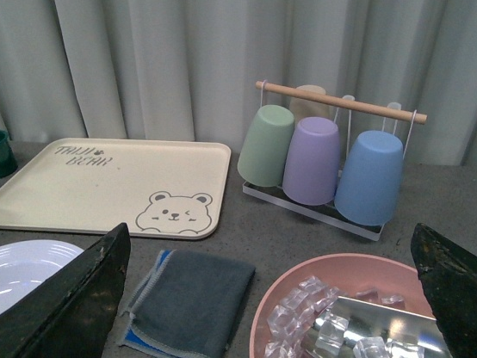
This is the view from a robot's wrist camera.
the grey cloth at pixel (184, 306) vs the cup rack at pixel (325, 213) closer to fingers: grey cloth
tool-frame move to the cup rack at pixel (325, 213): right: 5.0 inches, down: 10.4 inches, forward: 12.9 inches
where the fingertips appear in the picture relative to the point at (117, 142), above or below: below
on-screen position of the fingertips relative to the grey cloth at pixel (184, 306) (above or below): above
